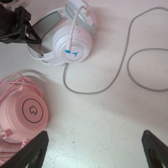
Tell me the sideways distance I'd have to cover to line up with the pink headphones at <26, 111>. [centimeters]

Left 13.6 centimetres.

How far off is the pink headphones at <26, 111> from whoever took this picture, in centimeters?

20.0 centimetres.

